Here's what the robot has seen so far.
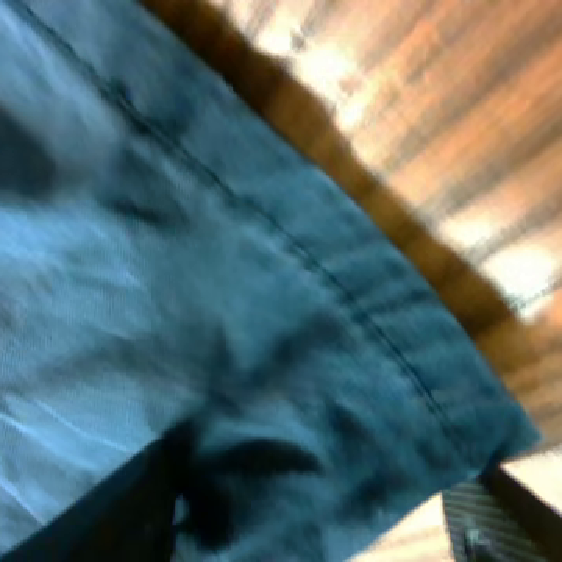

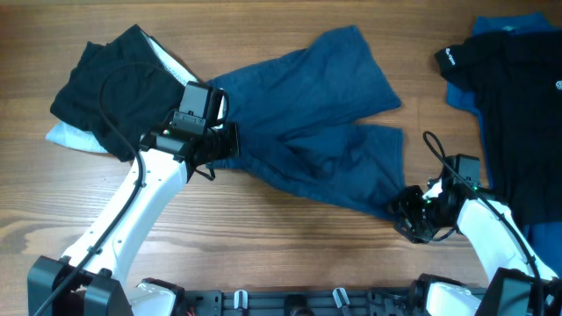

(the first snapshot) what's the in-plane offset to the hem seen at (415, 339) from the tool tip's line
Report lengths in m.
0.014 m to the right, 0.032 m up
